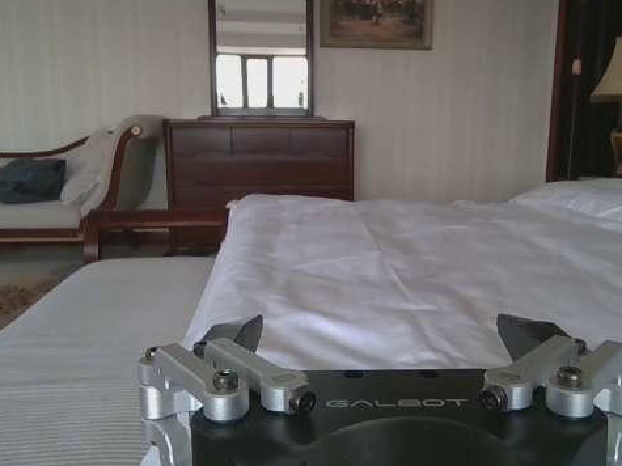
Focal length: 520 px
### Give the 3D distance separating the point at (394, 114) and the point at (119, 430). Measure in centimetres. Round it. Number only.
318

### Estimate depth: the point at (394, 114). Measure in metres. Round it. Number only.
3.63

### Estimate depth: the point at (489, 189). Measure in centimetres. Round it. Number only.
377

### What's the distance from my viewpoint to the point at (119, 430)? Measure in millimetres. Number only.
788

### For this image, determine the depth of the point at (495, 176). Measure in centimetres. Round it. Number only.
376

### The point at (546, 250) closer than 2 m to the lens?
yes

